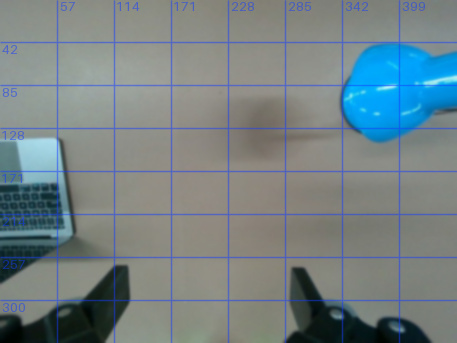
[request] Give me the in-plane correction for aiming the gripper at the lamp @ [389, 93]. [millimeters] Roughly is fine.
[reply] That's 196 millimetres to the right and 133 millimetres up.
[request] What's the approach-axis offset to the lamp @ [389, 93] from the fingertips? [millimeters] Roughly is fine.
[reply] Estimated 166 millimetres.
